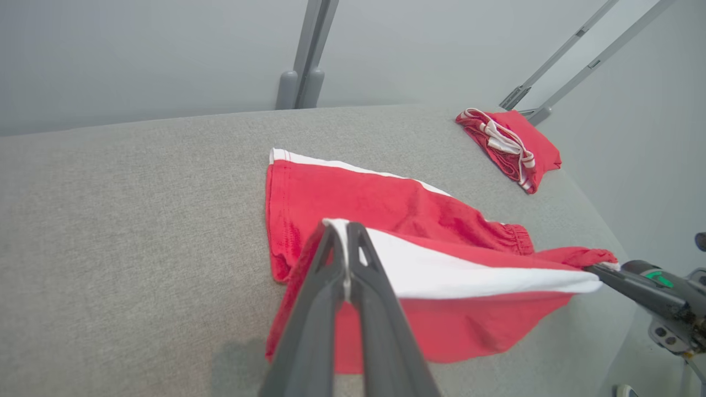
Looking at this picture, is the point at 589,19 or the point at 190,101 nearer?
the point at 190,101

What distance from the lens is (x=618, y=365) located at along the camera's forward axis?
0.34 meters

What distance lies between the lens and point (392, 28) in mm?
601

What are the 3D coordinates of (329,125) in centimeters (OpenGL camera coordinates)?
(-3.0, 8.8, -36.1)

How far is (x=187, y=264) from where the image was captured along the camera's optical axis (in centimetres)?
20.9

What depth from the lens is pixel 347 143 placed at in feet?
1.14

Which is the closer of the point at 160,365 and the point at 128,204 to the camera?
the point at 160,365

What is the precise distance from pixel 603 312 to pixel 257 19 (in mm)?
689

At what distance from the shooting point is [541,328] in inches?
12.01

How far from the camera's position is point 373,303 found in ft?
0.23

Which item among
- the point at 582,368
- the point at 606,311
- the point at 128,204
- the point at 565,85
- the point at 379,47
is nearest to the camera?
the point at 128,204

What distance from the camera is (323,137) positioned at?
1.122 feet

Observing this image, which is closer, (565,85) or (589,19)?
(589,19)

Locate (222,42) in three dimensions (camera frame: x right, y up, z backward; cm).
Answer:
(-21.5, 25.1, -44.6)

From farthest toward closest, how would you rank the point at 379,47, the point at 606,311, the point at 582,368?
the point at 379,47, the point at 606,311, the point at 582,368

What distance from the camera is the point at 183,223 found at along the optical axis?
22.5 cm

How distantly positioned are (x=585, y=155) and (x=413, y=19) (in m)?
0.81

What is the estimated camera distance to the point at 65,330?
0.16 metres

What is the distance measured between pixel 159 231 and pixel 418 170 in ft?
0.95

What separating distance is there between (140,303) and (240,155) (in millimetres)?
156

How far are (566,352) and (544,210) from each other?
202 mm

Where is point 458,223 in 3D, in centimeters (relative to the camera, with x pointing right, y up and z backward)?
(12.4, -3.5, -31.7)

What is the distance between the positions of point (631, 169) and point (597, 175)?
0.10 meters
